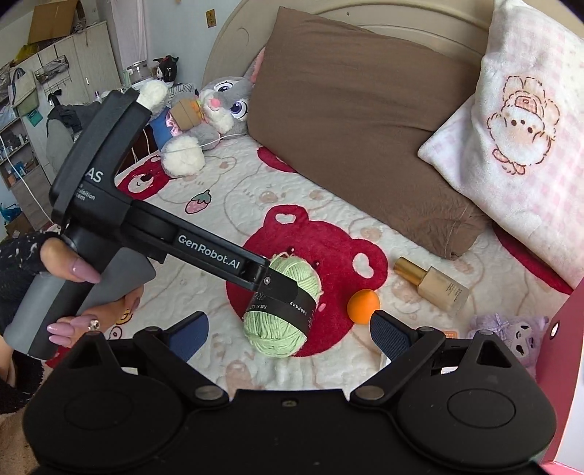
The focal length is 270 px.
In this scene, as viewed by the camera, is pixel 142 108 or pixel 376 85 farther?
pixel 376 85

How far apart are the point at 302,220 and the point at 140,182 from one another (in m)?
0.526

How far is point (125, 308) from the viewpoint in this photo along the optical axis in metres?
0.162

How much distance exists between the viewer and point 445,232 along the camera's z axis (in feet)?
1.126

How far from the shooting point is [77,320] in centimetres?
12.8

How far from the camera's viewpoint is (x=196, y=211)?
1.796ft

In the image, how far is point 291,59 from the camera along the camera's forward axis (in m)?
0.494

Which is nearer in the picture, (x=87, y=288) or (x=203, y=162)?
(x=87, y=288)

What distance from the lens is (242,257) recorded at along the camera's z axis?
150 millimetres

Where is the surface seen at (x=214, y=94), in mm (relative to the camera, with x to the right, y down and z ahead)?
(-202, -431, 632)

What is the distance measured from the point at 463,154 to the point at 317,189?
27.9cm

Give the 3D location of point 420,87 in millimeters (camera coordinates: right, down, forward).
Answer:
(214, -268, 343)

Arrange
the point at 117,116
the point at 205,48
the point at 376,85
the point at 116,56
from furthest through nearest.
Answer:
1. the point at 116,56
2. the point at 205,48
3. the point at 376,85
4. the point at 117,116

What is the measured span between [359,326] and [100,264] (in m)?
0.279

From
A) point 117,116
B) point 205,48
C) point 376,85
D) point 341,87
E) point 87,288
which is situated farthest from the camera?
point 205,48

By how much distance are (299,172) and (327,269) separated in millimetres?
264

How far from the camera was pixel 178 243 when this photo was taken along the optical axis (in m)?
0.135

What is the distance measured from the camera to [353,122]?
42.5 cm

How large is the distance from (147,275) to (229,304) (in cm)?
20.7

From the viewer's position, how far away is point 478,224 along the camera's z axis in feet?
1.077

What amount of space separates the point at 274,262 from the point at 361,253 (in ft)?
0.459

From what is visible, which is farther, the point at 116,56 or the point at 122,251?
the point at 116,56

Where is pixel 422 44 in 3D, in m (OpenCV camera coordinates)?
(0.266, -0.415, 0.373)
